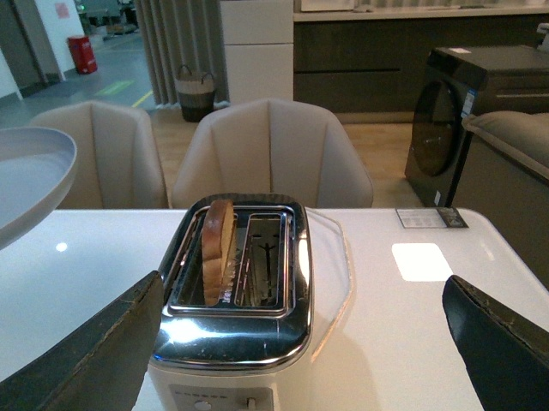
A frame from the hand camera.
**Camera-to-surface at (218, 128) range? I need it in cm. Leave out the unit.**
88.7

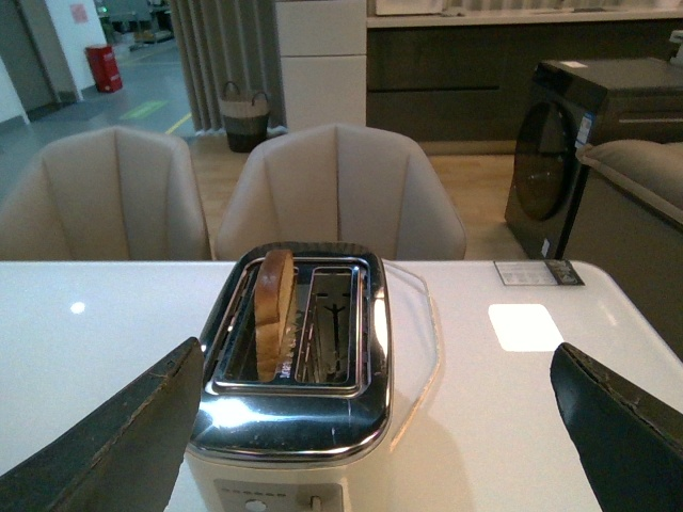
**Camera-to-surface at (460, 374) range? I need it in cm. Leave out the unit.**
55.0

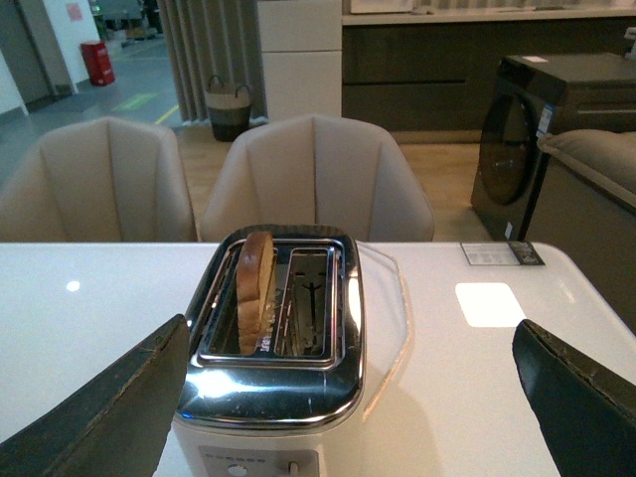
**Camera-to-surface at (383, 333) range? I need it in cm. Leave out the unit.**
57.4

